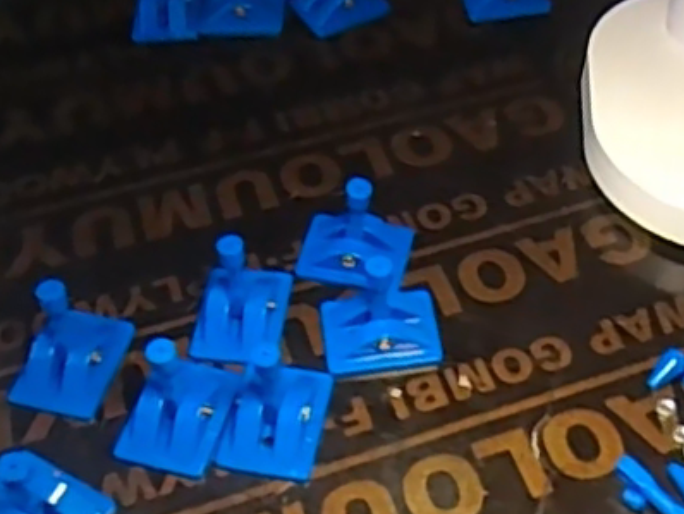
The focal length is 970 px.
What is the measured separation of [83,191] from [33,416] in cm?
11.7

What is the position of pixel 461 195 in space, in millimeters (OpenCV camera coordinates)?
(53, -28, 431)

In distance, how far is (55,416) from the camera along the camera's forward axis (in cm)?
36.8

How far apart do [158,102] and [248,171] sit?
73mm

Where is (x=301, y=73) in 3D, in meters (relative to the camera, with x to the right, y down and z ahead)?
(-0.021, -0.094, 0.493)

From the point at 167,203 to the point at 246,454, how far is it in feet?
0.452

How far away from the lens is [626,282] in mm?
396

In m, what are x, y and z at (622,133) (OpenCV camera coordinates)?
(0.121, -0.053, 0.416)

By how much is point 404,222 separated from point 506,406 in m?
0.099

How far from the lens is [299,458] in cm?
34.8

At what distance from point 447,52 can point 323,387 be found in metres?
0.212

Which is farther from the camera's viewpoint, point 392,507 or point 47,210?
point 47,210

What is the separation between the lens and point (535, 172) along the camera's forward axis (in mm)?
437

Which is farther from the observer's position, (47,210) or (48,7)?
(48,7)

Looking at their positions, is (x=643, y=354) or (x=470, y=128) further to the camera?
(x=470, y=128)

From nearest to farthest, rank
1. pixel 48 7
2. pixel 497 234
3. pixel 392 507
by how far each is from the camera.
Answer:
pixel 392 507
pixel 497 234
pixel 48 7

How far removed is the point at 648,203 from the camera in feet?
1.320

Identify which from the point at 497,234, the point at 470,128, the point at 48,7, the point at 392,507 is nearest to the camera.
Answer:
the point at 392,507

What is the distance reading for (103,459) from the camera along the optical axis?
1.167ft

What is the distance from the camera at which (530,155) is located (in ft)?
1.460

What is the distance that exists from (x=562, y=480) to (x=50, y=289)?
0.636 ft

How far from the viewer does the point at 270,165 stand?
0.448 meters

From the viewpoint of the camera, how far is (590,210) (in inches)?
16.60
